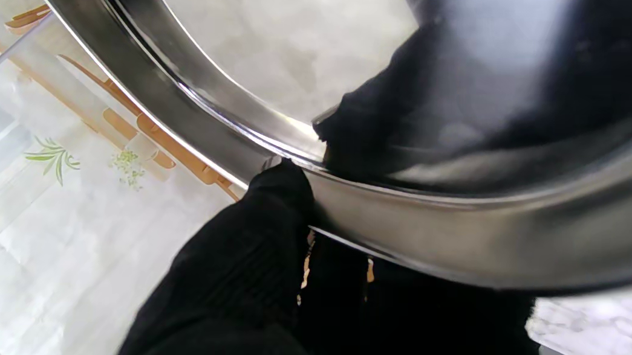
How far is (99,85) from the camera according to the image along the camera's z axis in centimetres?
58.8

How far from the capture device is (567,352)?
30.2 centimetres

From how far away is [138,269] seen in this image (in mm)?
576

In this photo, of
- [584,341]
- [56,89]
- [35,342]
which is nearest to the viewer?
[584,341]

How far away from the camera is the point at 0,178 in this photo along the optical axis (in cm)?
51.9

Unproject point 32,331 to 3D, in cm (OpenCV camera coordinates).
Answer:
(-45.3, 24.7, 51.0)

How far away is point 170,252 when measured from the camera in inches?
23.58

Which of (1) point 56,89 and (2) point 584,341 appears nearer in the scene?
(2) point 584,341

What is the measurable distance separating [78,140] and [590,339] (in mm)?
719

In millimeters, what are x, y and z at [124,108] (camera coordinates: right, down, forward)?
(-345, -123, 598)

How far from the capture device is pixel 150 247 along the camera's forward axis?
58.7cm

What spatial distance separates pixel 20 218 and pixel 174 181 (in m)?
0.238

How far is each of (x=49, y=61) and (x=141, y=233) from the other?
0.332 meters

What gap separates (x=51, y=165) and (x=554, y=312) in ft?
2.305

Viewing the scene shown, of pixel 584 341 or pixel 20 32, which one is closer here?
pixel 584 341

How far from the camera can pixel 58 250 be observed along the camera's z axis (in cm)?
53.4

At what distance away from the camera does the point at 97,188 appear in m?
0.565

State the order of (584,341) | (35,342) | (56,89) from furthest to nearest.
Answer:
(56,89) → (35,342) → (584,341)

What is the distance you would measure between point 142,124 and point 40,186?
18.9cm

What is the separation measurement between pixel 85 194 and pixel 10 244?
0.129m

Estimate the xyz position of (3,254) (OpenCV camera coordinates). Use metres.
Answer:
(-0.493, 0.122, 0.508)

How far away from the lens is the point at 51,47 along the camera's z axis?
1.860 ft
